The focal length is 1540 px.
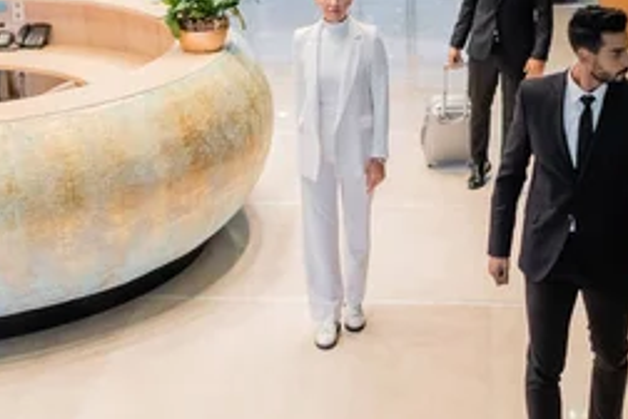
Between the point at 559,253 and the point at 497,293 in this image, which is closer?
the point at 559,253

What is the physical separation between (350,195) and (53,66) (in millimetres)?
3244

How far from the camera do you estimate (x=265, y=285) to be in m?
7.68

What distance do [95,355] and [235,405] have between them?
2.73 ft

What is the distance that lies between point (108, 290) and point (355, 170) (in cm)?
145

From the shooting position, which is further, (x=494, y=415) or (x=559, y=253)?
(x=494, y=415)

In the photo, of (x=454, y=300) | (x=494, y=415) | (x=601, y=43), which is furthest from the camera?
(x=454, y=300)

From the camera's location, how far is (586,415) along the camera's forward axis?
6201 millimetres

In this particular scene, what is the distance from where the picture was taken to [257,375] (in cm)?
670

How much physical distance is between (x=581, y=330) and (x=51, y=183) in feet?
8.15

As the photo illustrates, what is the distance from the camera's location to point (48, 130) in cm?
678

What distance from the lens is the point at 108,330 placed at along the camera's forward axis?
7178mm

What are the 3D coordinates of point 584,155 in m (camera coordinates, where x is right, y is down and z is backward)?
(0.86, -0.17, -4.89)

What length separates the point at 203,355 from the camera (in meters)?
6.91

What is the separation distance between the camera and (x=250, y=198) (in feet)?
29.5

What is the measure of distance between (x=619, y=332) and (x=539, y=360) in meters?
0.29

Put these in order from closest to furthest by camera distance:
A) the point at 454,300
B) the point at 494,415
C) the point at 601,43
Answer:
the point at 601,43
the point at 494,415
the point at 454,300

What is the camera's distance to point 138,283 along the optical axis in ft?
24.8

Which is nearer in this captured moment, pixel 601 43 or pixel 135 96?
pixel 601 43

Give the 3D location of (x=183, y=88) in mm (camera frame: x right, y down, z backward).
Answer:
(-624, -576, -7323)

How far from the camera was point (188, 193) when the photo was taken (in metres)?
7.20

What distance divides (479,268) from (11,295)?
242 centimetres

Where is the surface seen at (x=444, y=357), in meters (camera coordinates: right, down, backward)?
(0.58, 0.65, -6.81)
